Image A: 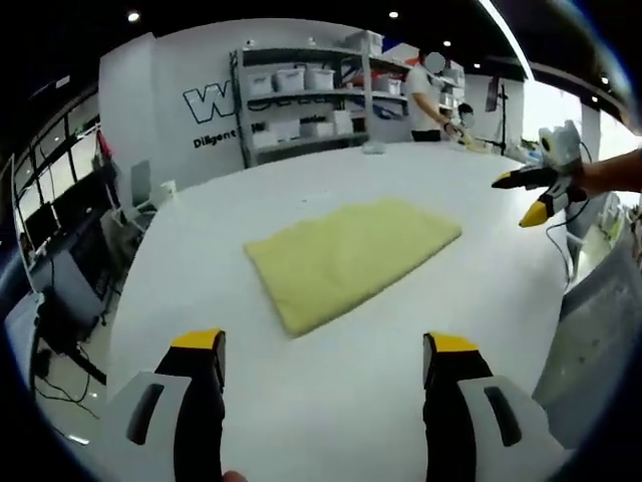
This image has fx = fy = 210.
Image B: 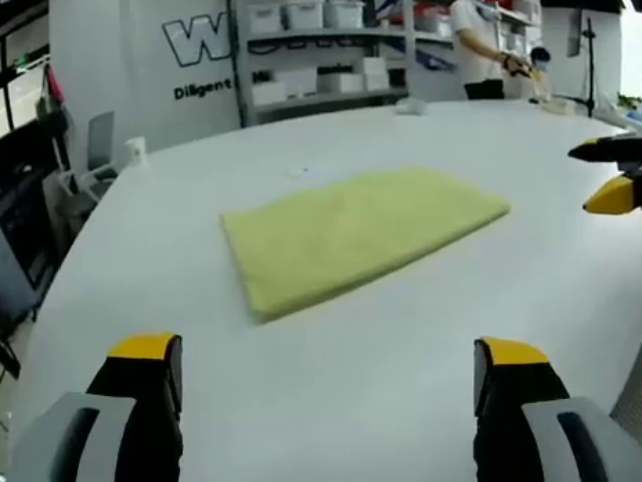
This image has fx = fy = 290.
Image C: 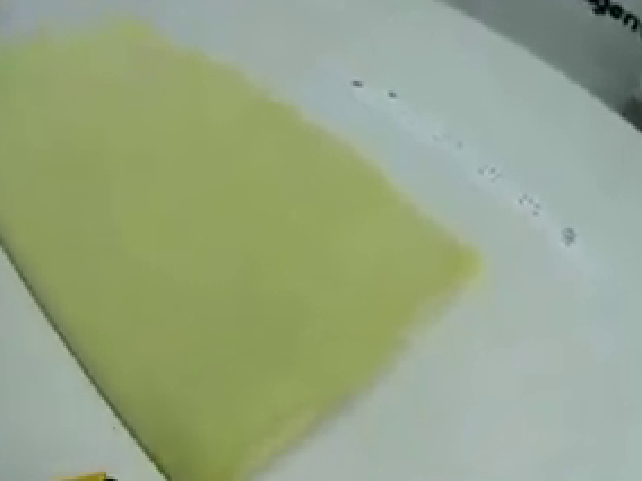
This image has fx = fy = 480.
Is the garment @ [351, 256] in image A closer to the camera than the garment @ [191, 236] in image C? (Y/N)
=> N.
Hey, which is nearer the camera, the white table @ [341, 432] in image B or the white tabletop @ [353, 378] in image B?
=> The white table.
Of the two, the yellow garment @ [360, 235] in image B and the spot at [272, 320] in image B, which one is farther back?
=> The yellow garment @ [360, 235] in image B.
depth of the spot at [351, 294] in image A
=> 267 mm.
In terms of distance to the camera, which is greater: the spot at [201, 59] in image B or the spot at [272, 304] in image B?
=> The spot at [201, 59] in image B.
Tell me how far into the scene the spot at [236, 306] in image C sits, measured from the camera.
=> 209 mm.
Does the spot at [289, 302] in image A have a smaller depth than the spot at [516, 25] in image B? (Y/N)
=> Y.
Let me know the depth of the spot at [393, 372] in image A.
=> 176 mm.
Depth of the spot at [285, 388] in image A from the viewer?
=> 171 mm.
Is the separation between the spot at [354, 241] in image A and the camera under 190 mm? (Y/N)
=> N.
